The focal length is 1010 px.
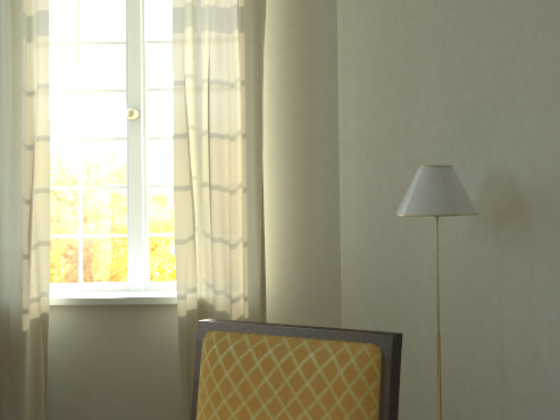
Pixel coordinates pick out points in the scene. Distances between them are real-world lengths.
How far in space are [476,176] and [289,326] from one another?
2.28m

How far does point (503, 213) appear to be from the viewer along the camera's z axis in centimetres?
466

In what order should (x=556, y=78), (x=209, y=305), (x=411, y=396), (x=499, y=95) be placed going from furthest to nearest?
1. (x=209, y=305)
2. (x=411, y=396)
3. (x=499, y=95)
4. (x=556, y=78)

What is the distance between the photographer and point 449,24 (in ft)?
16.1

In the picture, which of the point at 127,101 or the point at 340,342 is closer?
the point at 340,342

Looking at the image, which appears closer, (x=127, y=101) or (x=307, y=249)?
(x=307, y=249)

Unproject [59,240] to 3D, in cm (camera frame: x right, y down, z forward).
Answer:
(-131, 18, 627)

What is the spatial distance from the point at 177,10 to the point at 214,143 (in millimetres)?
762

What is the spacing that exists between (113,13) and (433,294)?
2649 mm

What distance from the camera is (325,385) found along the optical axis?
102 inches

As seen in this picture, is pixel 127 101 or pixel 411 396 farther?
pixel 127 101

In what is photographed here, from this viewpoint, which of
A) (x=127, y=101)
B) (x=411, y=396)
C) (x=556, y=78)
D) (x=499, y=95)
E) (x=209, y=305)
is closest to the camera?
(x=556, y=78)

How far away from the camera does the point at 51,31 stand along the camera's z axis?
625 centimetres

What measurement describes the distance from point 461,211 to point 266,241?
1.59m

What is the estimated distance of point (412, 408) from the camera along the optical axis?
521 centimetres

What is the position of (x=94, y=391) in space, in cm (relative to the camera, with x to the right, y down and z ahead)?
(-103, 102, 592)

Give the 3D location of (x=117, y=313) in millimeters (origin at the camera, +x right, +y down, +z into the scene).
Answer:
(-907, 583, 5890)

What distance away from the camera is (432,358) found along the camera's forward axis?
5.08m

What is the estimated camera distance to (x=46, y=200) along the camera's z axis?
5761 mm

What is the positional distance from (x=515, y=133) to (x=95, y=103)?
2.74 metres

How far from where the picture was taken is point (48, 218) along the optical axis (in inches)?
227

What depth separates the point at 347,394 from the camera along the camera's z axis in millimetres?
2551

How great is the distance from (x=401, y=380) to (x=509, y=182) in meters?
1.29
